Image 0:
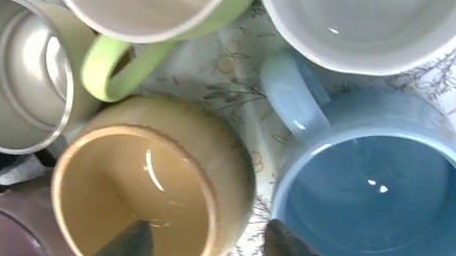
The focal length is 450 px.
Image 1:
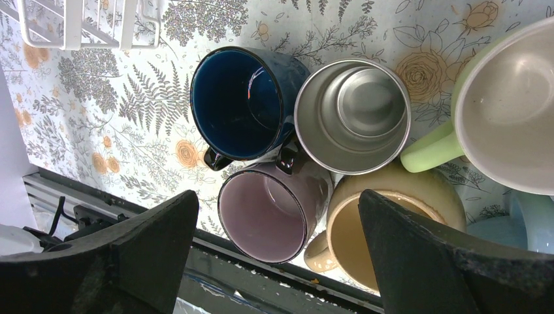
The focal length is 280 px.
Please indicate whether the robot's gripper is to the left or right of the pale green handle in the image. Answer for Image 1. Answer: Left
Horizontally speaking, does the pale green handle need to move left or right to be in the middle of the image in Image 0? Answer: Right
